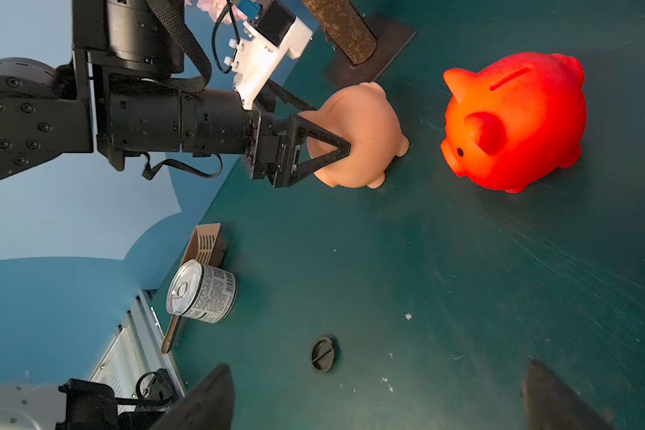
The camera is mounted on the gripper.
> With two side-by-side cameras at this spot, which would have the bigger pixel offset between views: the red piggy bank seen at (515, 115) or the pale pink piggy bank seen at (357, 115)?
the red piggy bank
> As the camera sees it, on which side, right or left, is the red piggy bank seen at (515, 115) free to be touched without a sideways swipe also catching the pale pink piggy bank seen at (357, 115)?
right
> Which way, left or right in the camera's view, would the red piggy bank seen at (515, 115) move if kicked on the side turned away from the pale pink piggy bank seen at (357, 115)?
left
